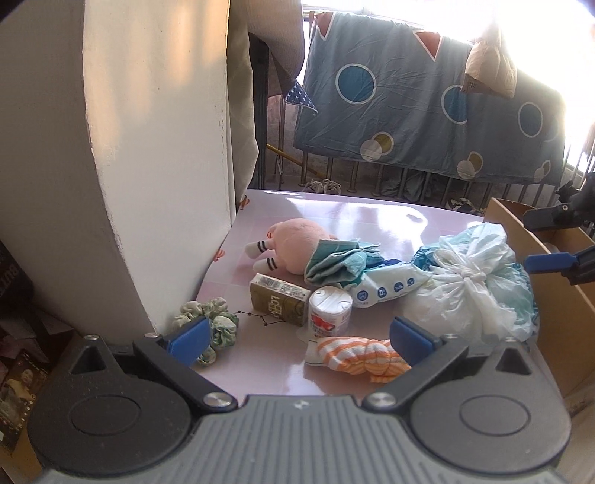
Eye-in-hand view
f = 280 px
With x counting up from the image's left edge, would assigning the scrunchie at (219, 320)'s x to the cup at (329, 311) by mistake give an x that is too large or too small? Too small.
If a robot cleared objects in order of distance from the camera, nearest first, would the striped sock at (353, 359) be cleared before the pink plush at (298, 250)? Yes.
In a Ken Burns effect going from the striped sock at (353, 359) to the scrunchie at (219, 320), does the view drift right or left? Left.
